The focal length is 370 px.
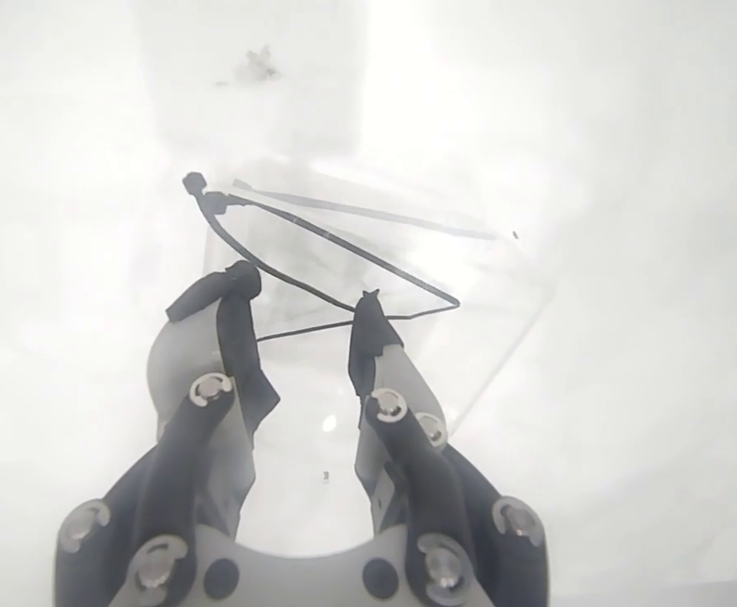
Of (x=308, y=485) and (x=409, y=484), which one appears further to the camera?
(x=308, y=485)

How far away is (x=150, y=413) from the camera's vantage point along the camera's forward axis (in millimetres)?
180

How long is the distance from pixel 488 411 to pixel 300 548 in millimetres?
176

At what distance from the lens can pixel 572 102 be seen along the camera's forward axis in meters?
0.131

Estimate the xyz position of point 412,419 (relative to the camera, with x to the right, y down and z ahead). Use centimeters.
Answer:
(0.9, 2.7, 8.8)

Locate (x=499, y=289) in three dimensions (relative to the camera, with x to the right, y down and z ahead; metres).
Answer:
(0.052, -0.005, 0.165)

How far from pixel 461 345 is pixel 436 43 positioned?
0.117 m

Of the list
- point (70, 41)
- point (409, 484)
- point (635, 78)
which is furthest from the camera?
point (635, 78)

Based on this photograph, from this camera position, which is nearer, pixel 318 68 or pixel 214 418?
pixel 214 418

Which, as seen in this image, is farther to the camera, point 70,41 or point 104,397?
point 104,397

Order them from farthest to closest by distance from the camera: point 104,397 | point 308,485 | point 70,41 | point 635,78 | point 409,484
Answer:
point 308,485 > point 104,397 > point 635,78 > point 70,41 > point 409,484

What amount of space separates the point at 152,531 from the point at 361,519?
0.717ft

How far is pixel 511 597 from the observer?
0.066m

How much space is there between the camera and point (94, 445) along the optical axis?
18.9 cm

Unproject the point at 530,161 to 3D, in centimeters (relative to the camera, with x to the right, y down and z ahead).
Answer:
(5.3, -4.8, 13.9)

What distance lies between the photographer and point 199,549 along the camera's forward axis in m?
0.058

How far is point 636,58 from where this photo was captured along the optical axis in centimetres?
12.8

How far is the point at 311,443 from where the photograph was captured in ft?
0.669

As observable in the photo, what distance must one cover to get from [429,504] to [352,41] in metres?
0.125

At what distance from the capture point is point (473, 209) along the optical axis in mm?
145

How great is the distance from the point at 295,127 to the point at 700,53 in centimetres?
12.2

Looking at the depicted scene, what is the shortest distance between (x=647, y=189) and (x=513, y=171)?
48mm

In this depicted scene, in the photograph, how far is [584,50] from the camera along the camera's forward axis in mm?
125
